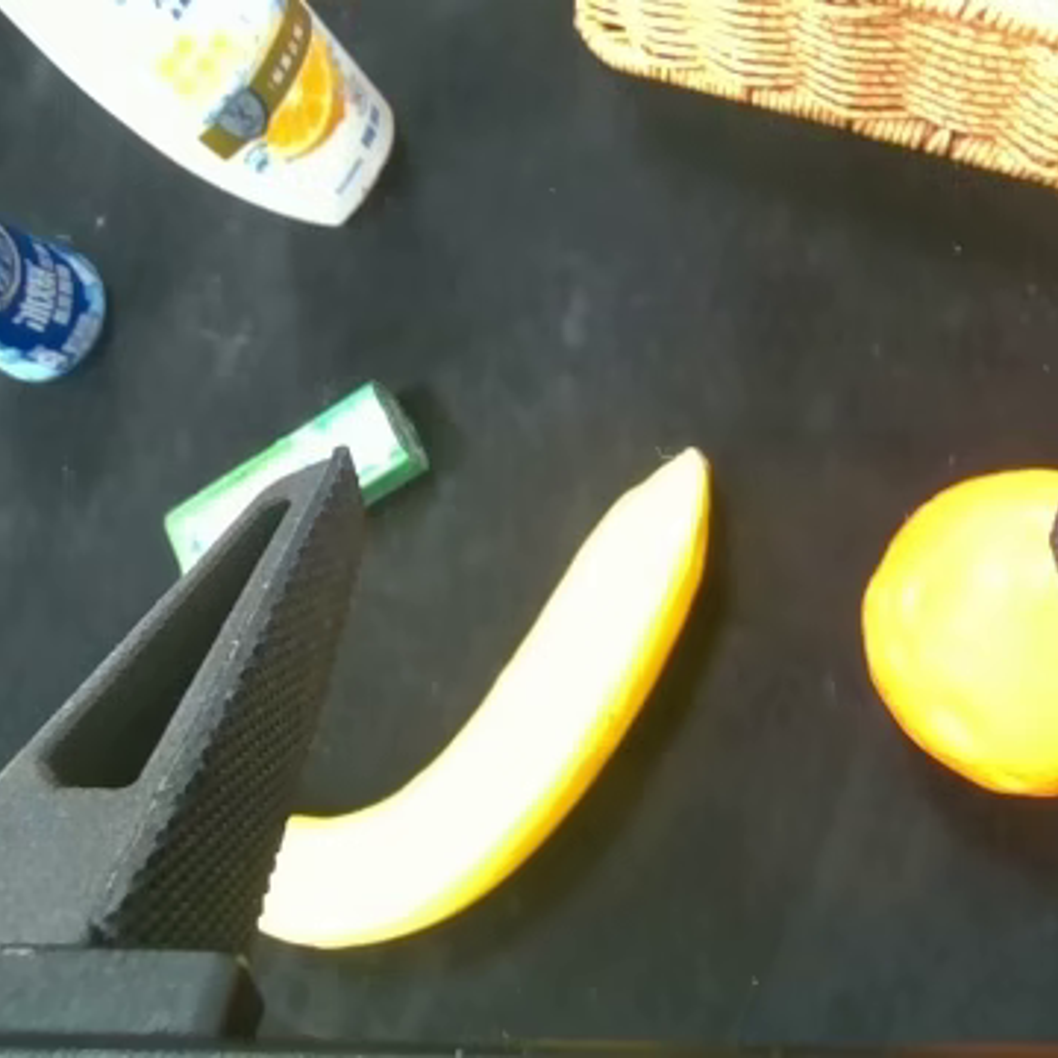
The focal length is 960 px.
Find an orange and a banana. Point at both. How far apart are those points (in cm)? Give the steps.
Orange: at (980, 636), depth ≈ 19.5 cm
Banana: at (527, 733), depth ≈ 23.7 cm
Difference in the image plane ≈ 10.1 cm
Depth difference = 23.7 − 19.5 = 4.2 cm
Total distance = √(difference in the image plane² + depth difference²) = √(10.1² + 4.2²) = 10.9 cm
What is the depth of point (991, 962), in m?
0.231
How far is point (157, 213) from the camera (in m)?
0.339
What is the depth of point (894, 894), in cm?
23.9
